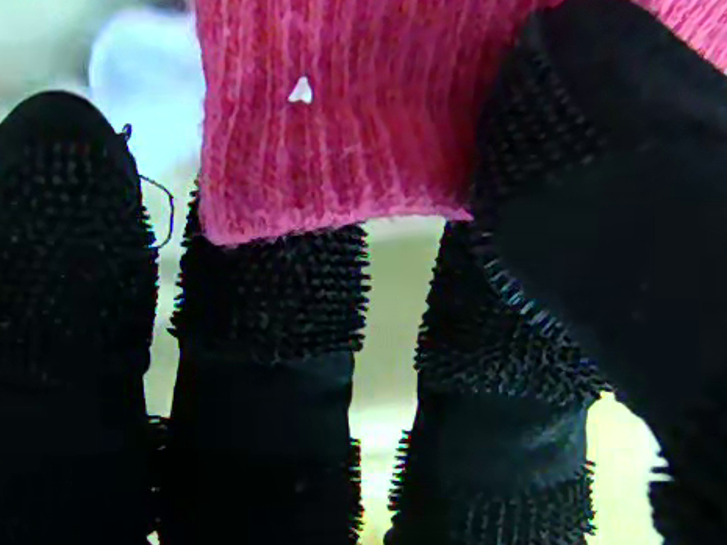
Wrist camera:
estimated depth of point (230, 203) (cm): 10
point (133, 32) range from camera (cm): 18
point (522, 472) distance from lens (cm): 10
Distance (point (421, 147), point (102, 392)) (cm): 4
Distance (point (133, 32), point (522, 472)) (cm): 12
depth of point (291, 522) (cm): 10
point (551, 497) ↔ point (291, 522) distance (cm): 3
